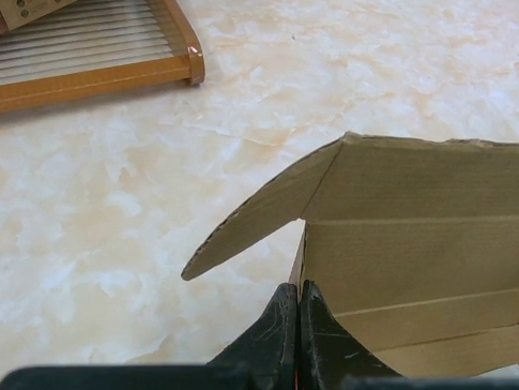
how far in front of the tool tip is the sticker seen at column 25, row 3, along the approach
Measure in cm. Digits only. 25.4
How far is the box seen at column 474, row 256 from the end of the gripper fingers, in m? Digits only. 0.081
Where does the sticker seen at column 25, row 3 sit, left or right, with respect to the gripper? left
